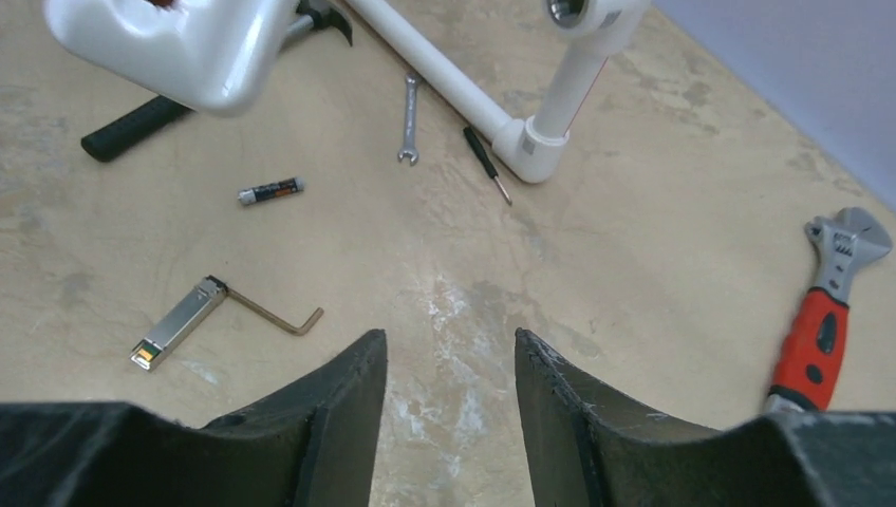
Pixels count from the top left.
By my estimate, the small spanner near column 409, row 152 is 355 mm from the camera.
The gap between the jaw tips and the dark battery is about 216 mm.
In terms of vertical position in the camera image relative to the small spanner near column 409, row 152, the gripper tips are further down.
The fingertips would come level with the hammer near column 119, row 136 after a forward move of 188 mm.
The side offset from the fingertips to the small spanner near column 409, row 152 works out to 34 mm to the left.
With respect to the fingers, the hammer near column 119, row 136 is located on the left.
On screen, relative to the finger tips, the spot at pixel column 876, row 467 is lower.
